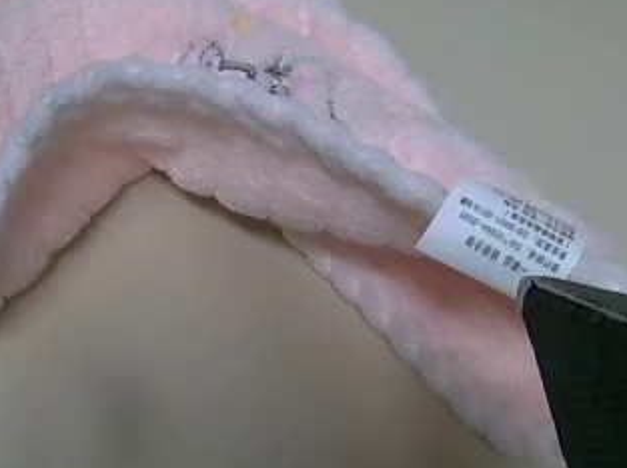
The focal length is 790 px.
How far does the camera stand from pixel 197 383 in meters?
0.157

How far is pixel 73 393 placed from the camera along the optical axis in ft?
0.481

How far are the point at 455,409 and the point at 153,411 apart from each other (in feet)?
0.210

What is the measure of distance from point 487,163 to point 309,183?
43 millimetres

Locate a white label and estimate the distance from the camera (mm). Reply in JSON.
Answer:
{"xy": [501, 231], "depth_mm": 148}

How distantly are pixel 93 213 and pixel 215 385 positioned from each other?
2.02 inches

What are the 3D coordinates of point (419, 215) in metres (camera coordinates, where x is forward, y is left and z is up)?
(0.158, -0.020, 0.003)

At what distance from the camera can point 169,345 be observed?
0.529 ft

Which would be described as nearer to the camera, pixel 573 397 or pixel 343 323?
pixel 573 397

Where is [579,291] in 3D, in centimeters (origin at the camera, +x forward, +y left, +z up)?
(10.0, -3.1, -0.7)

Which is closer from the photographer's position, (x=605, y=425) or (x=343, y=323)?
(x=605, y=425)

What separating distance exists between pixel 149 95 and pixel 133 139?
0.017 meters

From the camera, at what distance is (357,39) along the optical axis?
228 mm

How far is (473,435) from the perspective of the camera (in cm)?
16.9

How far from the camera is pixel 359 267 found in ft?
0.614

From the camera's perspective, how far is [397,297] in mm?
185

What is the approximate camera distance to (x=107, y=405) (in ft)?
0.483

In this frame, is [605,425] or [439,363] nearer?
[605,425]
